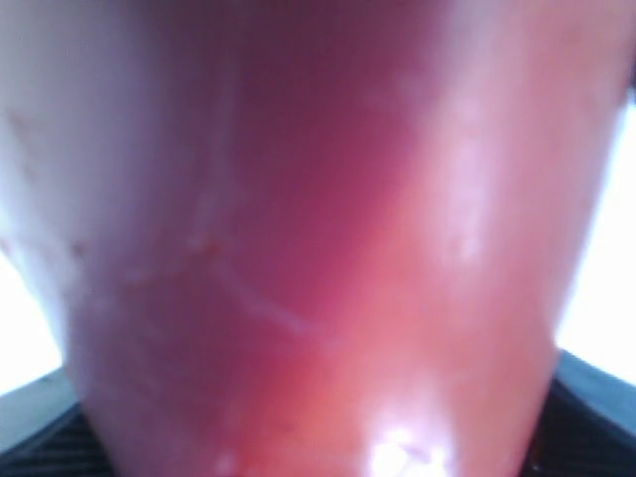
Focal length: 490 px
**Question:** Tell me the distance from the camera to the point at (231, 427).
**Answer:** ~6.0 centimeters

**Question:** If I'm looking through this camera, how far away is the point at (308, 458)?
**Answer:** ~5.2 centimeters

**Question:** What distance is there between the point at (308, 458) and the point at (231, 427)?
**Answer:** ~1.3 centimeters

